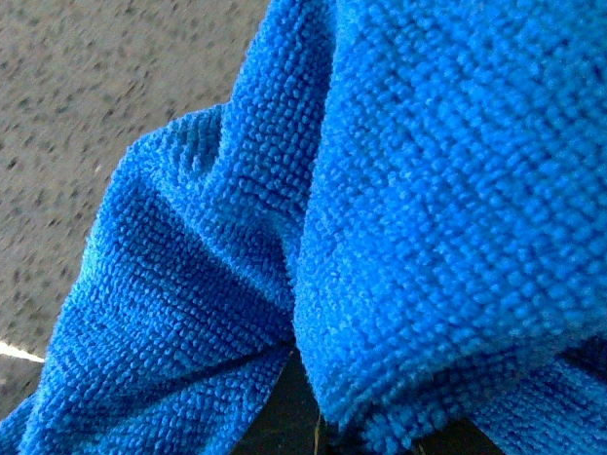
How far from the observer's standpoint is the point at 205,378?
0.271 ft

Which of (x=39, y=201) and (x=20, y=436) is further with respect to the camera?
(x=39, y=201)

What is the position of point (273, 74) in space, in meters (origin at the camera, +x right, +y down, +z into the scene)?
(-0.005, -0.027, 0.069)

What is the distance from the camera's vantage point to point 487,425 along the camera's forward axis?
0.268 ft

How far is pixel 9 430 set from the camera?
0.090 m

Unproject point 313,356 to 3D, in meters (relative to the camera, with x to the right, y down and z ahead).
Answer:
(0.002, 0.021, 0.064)

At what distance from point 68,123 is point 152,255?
57 millimetres

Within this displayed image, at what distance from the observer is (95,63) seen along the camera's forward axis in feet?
0.369

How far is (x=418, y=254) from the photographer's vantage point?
2.18 inches

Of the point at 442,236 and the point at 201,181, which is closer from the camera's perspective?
the point at 442,236

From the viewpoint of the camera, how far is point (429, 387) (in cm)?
6.0

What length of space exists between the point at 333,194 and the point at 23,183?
0.097 metres

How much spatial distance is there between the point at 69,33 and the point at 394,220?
0.372 feet

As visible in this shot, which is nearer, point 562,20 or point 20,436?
point 562,20

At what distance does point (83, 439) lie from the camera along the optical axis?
3.13 inches

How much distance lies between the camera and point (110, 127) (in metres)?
0.111

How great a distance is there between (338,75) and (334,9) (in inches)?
0.56

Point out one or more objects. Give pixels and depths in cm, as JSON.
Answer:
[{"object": "desktop", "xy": [79, 100], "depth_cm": 11.2}, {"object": "towel", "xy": [380, 215], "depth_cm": 5.8}]
